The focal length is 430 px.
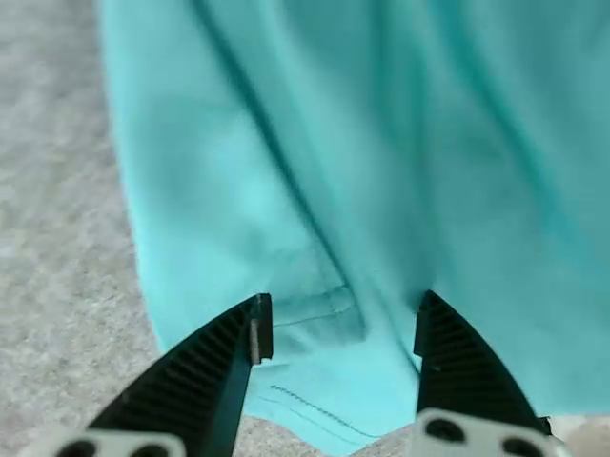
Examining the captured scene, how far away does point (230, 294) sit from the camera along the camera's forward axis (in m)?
0.147

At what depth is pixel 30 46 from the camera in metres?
0.114

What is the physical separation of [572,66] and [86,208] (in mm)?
144

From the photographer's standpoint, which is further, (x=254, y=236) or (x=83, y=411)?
(x=83, y=411)

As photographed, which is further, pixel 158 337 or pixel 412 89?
pixel 158 337

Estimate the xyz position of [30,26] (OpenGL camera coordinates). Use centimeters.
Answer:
(-6.8, 5.1, -11.2)

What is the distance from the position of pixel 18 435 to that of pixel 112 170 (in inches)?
5.37

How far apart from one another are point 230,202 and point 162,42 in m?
0.048

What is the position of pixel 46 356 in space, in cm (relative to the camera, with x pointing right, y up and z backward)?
(-9.5, -5.0, -16.6)

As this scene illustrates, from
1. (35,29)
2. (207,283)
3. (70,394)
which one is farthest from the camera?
(70,394)

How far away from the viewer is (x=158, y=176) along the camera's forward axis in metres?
0.129

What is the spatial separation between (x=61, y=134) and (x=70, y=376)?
101mm

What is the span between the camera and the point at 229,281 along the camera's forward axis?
14.5 centimetres

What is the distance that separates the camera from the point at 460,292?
0.142m

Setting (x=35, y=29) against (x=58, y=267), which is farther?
(x=58, y=267)

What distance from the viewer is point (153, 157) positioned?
128 mm

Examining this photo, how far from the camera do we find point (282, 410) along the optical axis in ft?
0.616

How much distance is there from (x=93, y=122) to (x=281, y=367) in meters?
0.107

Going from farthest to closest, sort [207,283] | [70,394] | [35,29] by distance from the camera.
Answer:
[70,394] → [207,283] → [35,29]

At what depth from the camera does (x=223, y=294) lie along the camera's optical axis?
0.484 ft

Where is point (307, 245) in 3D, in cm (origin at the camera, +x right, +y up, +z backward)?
(0.4, -0.6, -14.0)

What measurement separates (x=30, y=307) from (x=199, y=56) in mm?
108

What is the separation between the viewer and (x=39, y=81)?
118 mm
